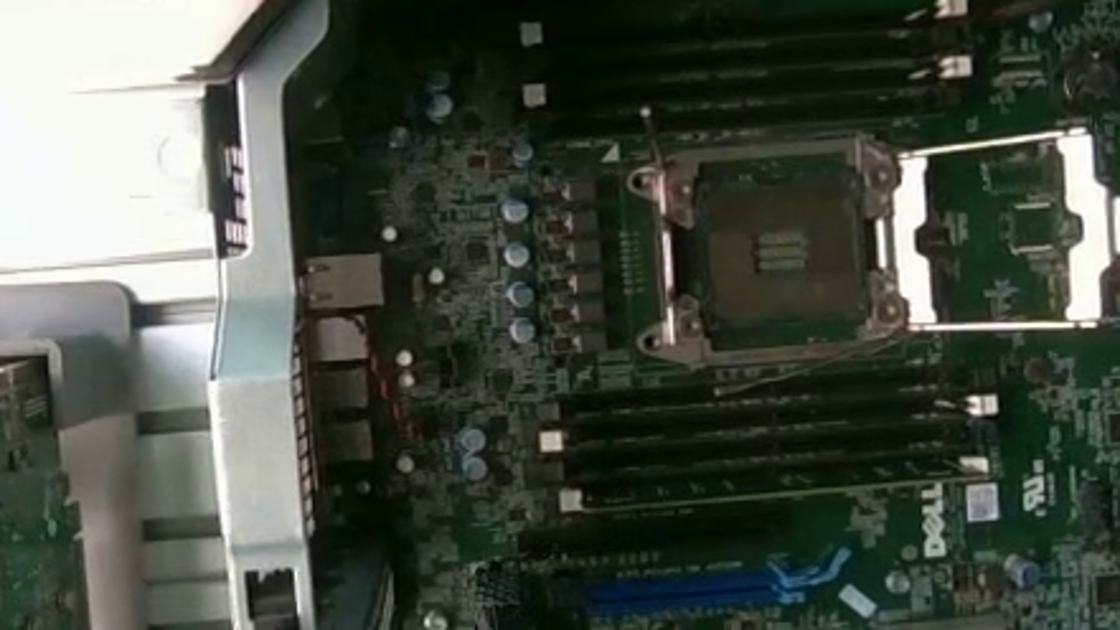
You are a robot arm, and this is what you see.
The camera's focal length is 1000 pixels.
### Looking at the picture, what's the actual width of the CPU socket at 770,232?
8.2 cm

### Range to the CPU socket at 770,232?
34.8 cm

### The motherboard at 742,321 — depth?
34.9 cm

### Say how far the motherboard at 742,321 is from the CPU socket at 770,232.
3.2 cm

